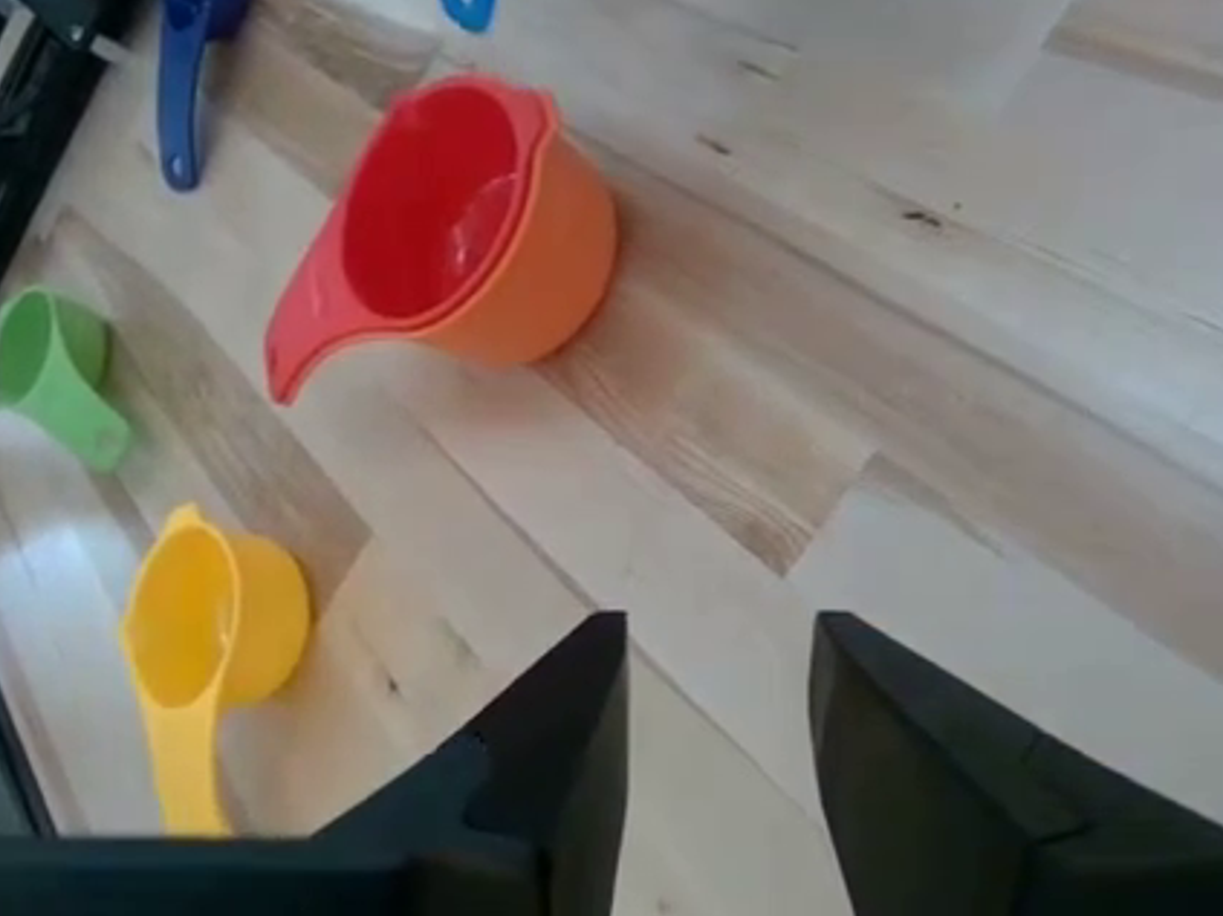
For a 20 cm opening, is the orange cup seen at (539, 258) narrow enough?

yep

